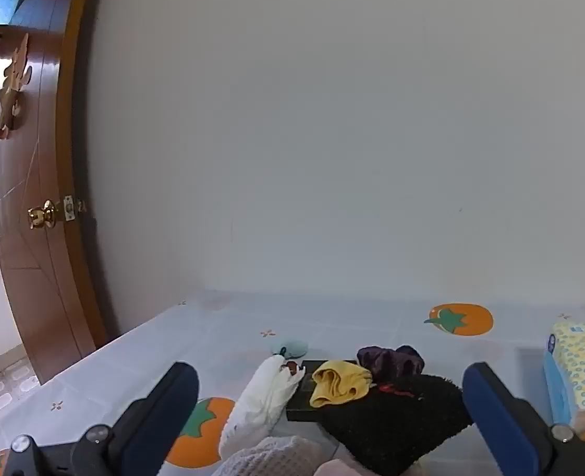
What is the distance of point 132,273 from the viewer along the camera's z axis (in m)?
0.71

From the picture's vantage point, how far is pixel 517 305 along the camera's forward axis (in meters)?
0.37

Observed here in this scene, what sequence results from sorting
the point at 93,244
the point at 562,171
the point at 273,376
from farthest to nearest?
the point at 93,244
the point at 562,171
the point at 273,376

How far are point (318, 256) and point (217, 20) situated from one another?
46.9 cm

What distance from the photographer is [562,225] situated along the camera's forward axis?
31.7cm

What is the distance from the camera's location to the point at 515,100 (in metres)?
0.32

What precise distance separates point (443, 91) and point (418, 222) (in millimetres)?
187

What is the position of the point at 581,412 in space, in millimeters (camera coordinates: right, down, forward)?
(180, 105, 114)

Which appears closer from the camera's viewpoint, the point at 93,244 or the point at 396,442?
the point at 396,442

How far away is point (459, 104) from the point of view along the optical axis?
1.158ft

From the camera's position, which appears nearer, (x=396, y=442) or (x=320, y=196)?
(x=396, y=442)

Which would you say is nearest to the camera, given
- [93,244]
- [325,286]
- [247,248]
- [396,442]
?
[396,442]

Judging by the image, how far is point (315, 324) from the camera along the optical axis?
1.326 feet

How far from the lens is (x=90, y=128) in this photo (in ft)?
2.27

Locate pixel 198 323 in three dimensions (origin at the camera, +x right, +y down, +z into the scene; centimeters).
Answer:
(-14.0, 12.1, 44.0)

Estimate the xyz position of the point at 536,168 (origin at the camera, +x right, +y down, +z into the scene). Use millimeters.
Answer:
(314, -102, 322)

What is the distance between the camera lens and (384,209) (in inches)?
16.95

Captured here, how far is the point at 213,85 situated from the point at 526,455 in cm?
59.4

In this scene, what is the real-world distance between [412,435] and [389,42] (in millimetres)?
455

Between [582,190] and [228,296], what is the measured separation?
589 mm

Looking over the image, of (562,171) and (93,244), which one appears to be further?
(93,244)

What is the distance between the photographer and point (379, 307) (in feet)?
1.42

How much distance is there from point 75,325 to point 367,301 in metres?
0.69
